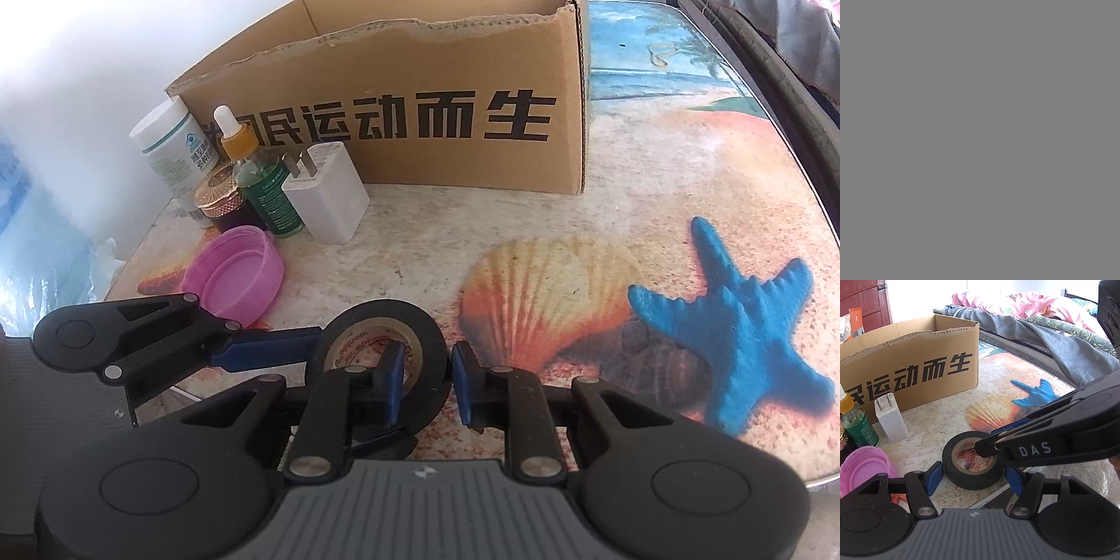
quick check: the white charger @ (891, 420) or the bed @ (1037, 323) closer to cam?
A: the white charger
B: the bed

A: the white charger

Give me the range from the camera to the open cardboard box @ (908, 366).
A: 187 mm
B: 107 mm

A: 187 mm

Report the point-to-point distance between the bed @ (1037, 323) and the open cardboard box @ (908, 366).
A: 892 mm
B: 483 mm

B: 483 mm

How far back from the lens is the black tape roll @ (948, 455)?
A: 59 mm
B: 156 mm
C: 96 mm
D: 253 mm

B: 156 mm

